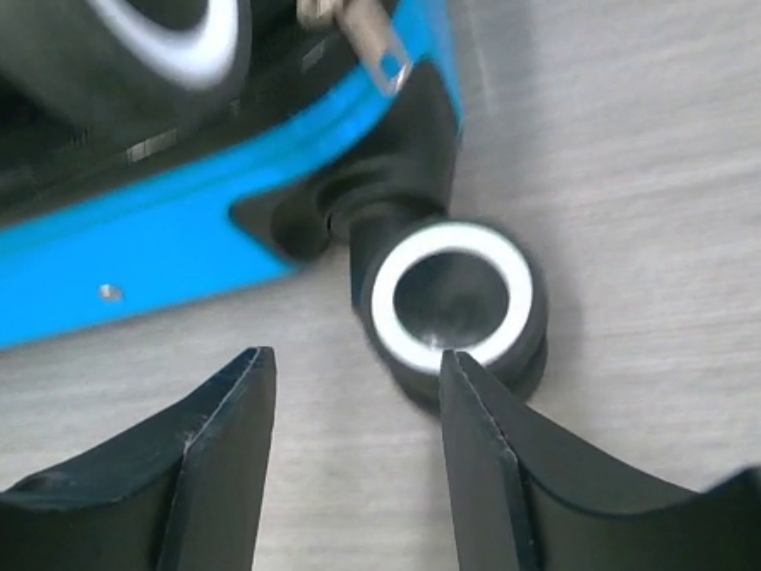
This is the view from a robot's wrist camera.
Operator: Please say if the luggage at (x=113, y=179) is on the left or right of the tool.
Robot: left
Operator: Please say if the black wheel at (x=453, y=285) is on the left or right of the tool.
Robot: right
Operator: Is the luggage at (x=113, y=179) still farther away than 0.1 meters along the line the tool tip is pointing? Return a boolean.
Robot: false
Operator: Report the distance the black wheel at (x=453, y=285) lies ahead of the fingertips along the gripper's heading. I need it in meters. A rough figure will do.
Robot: roughly 0.04 meters
